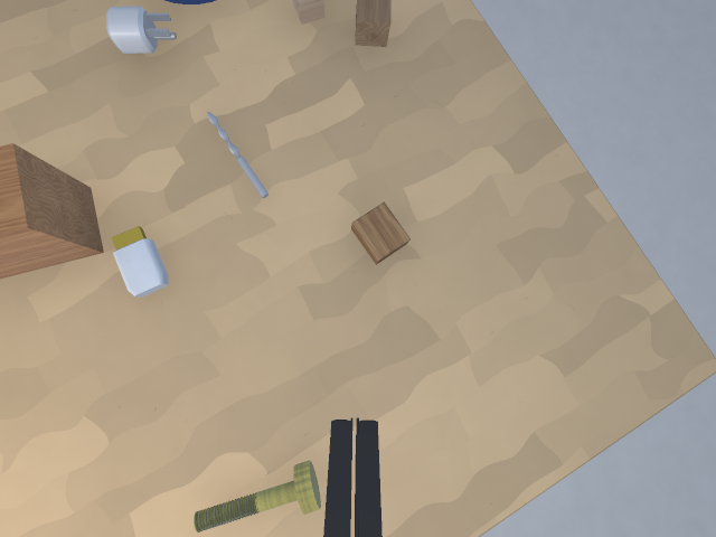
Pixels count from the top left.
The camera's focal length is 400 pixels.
The estimated depth of the cube @ x=373, y=22 from the camera is 295 mm.
The estimated depth of the plug @ x=139, y=262 from the camera is 271 mm.
Between point x=67, y=17 and point x=100, y=410, the lens is nearest to point x=100, y=410.
From the viewpoint, point x=606, y=187 is farther than the block @ x=379, y=233 by approximately 972 mm.
